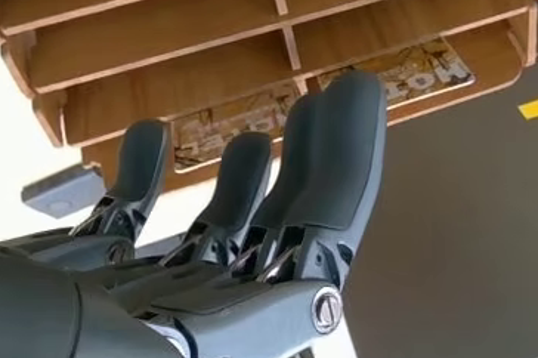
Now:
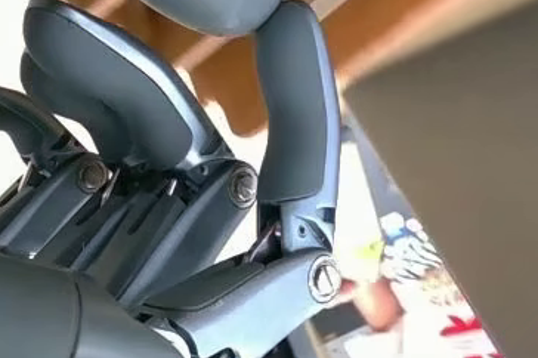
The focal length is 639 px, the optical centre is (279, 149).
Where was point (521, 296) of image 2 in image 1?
[382, 299]
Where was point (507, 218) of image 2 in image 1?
[386, 228]
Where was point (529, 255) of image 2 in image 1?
[397, 264]
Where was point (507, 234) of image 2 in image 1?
[383, 242]
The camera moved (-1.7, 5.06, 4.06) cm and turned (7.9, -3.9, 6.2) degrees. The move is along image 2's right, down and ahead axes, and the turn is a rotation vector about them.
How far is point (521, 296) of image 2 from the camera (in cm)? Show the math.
In image 1: (382, 299)
Lens distortion: small
Without the rotation = (382, 299) rotated by (-7.9, 3.9, -6.2) degrees = (454, 383)
Disparity in y = 383 - 296 = 87 px
Pixels from centre = 383 - 149 = 234 px
Depth = (focal length * move down - pixels from centre * move ahead) / disparity = (639 * 5.06 - 234 * 4.06) / 87 = (3233.34 - 950.04) / 87 = 2283.3 / 87 = 26.2 cm
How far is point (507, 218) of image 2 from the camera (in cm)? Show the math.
In image 1: (386, 228)
Lens distortion: small
Without the rotation = (386, 228) rotated by (-7.9, 3.9, -6.2) degrees = (448, 306)
Disparity in y = 306 - 218 = 88 px
Pixels from centre = 306 - 149 = 157 px
Depth = (focal length * move down - pixels from centre * move ahead) / disparity = (639 * 5.06 - 157 * 4.06) / 88 = (3233.34 - 637.42) / 88 = 2595.92 / 88 = 29.5 cm
